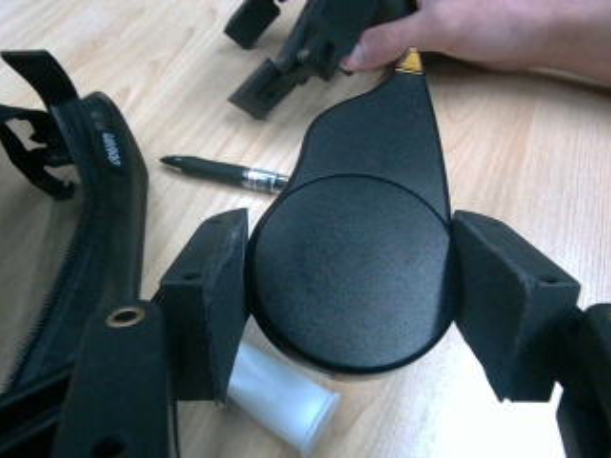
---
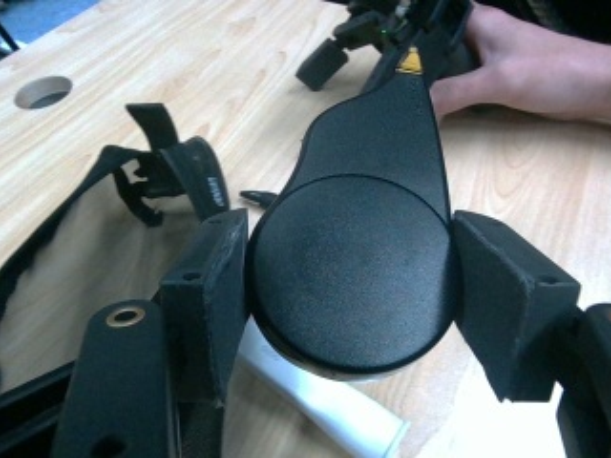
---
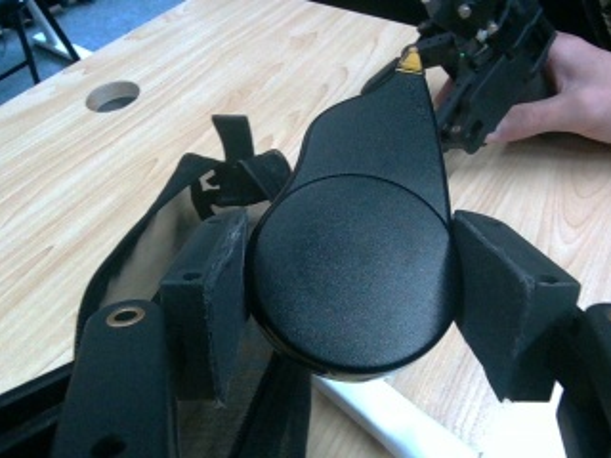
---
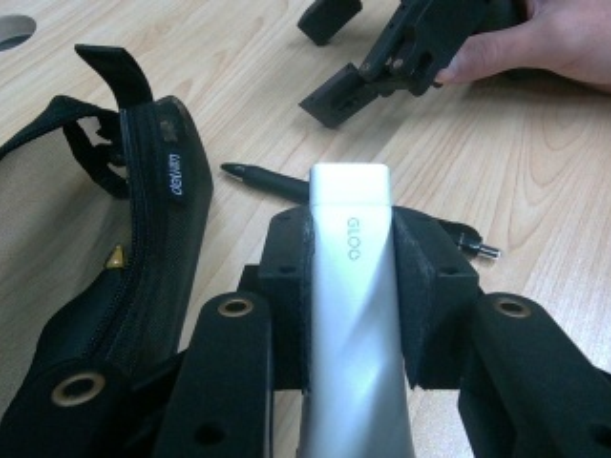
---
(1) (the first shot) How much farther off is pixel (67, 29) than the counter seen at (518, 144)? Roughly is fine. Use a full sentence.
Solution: The front-to-back separation from the counter seen at (518, 144) back to pixel (67, 29) is 86 mm.
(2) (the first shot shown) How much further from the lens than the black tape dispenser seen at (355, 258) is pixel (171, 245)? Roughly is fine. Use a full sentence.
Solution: The depth gap between the black tape dispenser seen at (355, 258) and the farther pixel (171, 245) is 129 mm.
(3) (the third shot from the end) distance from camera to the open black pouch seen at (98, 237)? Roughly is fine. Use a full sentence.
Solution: The depth of the open black pouch seen at (98, 237) is 270 mm.
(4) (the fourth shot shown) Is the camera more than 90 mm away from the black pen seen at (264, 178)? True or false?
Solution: True
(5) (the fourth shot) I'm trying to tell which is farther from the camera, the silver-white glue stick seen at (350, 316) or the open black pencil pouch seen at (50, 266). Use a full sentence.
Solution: Of the two, the silver-white glue stick seen at (350, 316) and the open black pencil pouch seen at (50, 266), the farther is the open black pencil pouch.
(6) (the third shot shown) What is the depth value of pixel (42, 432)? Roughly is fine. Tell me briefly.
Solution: Measured from the camera, pixel (42, 432) is 63 mm away.
